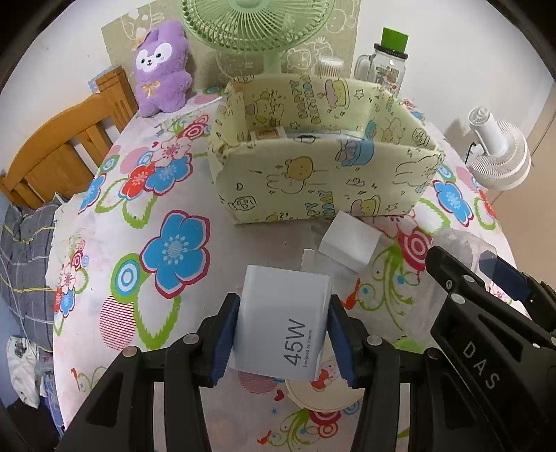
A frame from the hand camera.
### Roughly how far is the small white block at pixel 349,243 from the desk at pixel 166,243 in the actual scene (centimeters)?
~18.2 cm

### For the desk at pixel 166,243 and the yellow cartoon-printed storage box at pixel 312,181, whose distance to the camera is larger?
The desk

### How wide must the gripper open to fit around the small white block at pixel 349,243 (centimeters)?
~4.5 cm

### What's the range from the camera to the small white block at pixel 349,243 (centimeters)?
~17.7 cm

